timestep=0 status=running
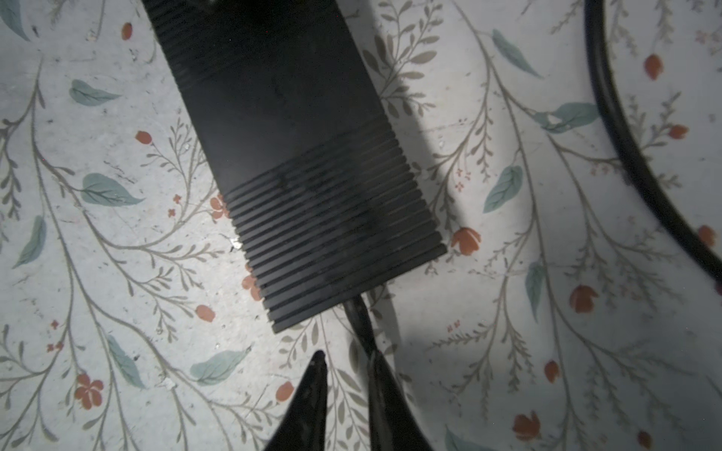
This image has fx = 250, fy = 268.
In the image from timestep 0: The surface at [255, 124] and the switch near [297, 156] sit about 19 mm from each other.
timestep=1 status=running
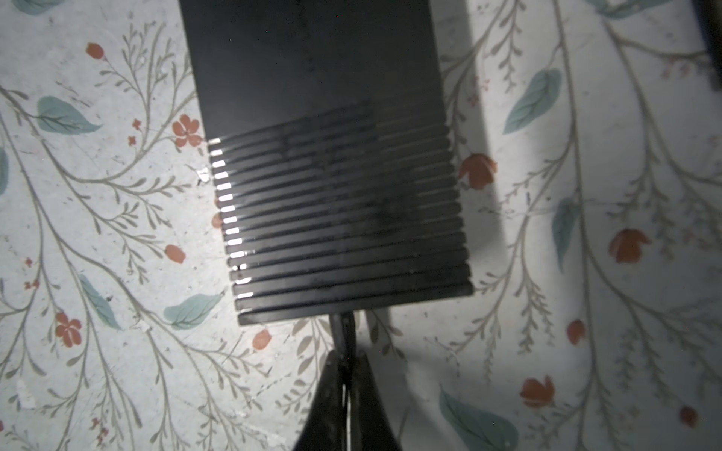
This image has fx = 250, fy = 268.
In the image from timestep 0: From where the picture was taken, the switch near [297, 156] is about 91 mm away.
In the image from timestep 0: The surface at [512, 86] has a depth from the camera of 111 mm.
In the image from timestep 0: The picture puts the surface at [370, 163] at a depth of 88 mm.
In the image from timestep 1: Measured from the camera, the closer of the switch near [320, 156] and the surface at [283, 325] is the switch near [320, 156].
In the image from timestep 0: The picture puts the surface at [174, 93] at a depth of 121 mm.
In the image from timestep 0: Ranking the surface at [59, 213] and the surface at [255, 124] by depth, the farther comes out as the surface at [59, 213].
